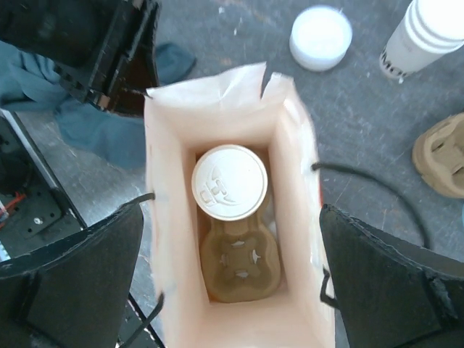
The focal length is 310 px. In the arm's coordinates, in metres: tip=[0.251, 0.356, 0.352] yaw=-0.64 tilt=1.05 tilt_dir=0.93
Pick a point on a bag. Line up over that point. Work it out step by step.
Bag: at (206, 112)
Going straight down, the gripper lands at: (231, 220)
Error right in the picture: about -0.021 m
Error up in the picture: about 0.090 m
Picture right, in the arm's axes = (cos(yaw), sin(yaw)) = (cos(-0.64), sin(-0.64)) = (0.802, -0.597)
Picture up, in the arm's axes = (-sin(yaw), cos(yaw)) = (0.597, 0.802)
Move = error right * picture right + error up * picture up = -0.021 * (0.802, -0.597) + 0.090 * (0.597, 0.802) = (0.037, 0.085) m
New position = tip + move = (0.251, 0.356) + (0.037, 0.085) = (0.288, 0.441) m
Length of the move = sqrt(0.037^2 + 0.085^2) = 0.093 m
Lined up before moving (within 0.02 m)? 0.093 >= 0.02, so no
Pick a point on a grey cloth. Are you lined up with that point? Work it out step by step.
Grey cloth: at (17, 76)
Going straight down, the gripper lands at: (231, 220)
Error right in the picture: about -0.288 m
Error up in the picture: about 0.191 m
Picture right, in the arm's axes = (cos(yaw), sin(yaw)) = (cos(-0.64), sin(-0.64)) = (0.802, -0.597)
Picture up, in the arm's axes = (-sin(yaw), cos(yaw)) = (0.597, 0.802)
Move = error right * picture right + error up * picture up = -0.288 * (0.802, -0.597) + 0.191 * (0.597, 0.802) = (-0.117, 0.325) m
New position = tip + move = (0.251, 0.356) + (-0.117, 0.325) = (0.134, 0.681) m
Length of the move = sqrt((-0.117)^2 + 0.325^2) = 0.345 m
Lined up (within 0.02 m)? 0.345 >= 0.02, so no
